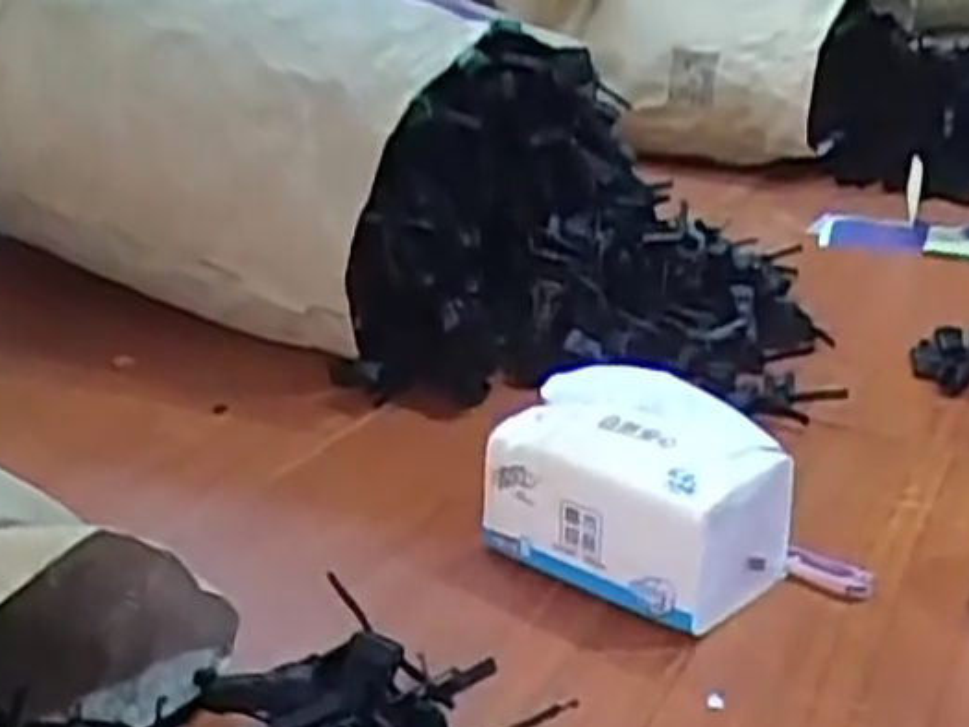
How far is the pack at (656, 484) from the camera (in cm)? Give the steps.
Endpoints: (489, 435), (787, 565)
Actual size ≈ 16.5 cm
Apparent size = sqrt((787 - 489)^2 + (565 - 435)^2) = 325 px
Focal length ≈ 1290 px
Distance = focal length * actual size / apparent size = 1290 * 16.5 / 325 = 65.5 cm
